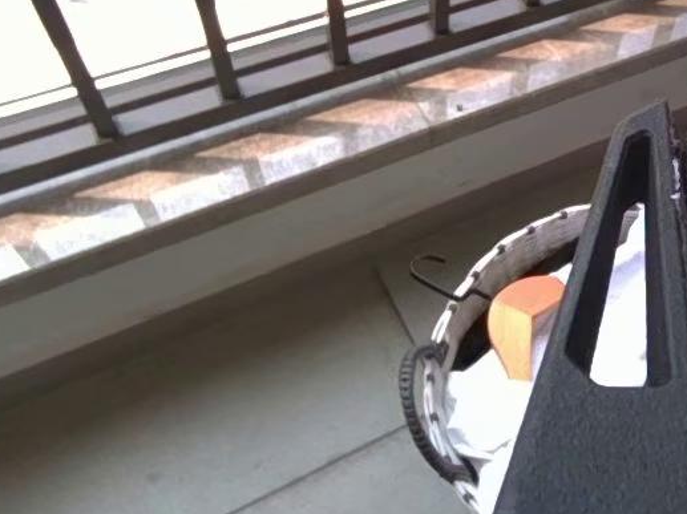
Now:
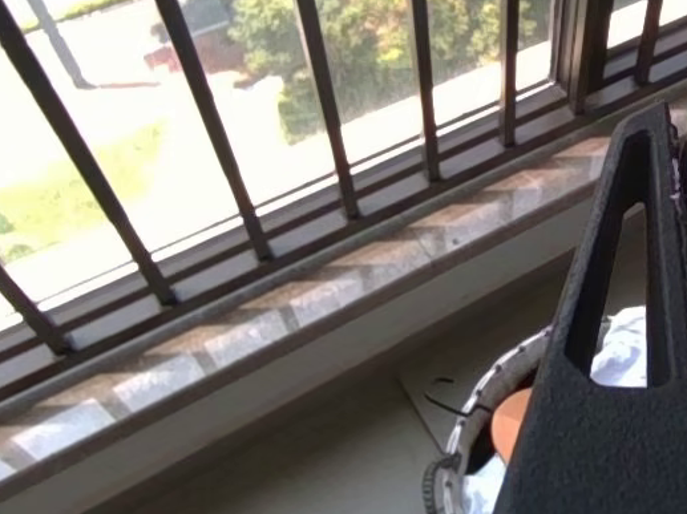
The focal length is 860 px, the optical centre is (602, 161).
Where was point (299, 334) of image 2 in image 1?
[264, 192]
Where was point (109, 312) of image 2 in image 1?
[34, 138]
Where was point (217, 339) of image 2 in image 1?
[166, 189]
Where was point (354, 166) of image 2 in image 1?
[349, 9]
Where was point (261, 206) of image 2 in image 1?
[233, 41]
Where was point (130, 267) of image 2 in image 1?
[68, 92]
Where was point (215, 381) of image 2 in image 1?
[158, 237]
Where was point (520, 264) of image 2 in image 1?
[529, 152]
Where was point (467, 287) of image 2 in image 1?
[466, 169]
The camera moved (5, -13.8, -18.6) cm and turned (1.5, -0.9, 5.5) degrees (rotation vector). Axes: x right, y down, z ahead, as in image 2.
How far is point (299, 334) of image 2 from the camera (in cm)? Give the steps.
In image 1: (264, 192)
Lens distortion: small
Without the rotation = (264, 192) rotated by (-1.5, 0.9, -5.5) degrees = (284, 246)
Parallax in y = 246 − 334 = -88 px
Pixels from centre = 246 − 161 = 85 px
Depth = (focal length × move down − pixels from centre × move ahead) ÷ parallax = (860 × (-13.8) − 85 × (-18.6)) ÷ (-88) = (-11868 − (-1581)) ÷ (-88) = -10287 ÷ (-88) = 116.9 cm
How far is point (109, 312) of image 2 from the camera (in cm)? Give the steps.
In image 1: (34, 138)
Lens distortion: small
Without the rotation = (34, 138) rotated by (-1.5, 0.9, -5.5) degrees = (54, 214)
Parallax in y = 214 − 312 = -98 px
Pixels from centre = 214 − 161 = 53 px
Depth = (focal length × move down − pixels from centre × move ahead) ÷ parallax = (860 × (-13.8) − 53 × (-18.6)) ÷ (-98) = (-11868 − (-985.8)) ÷ (-98) = -10882.2 ÷ (-98) = 111.0 cm
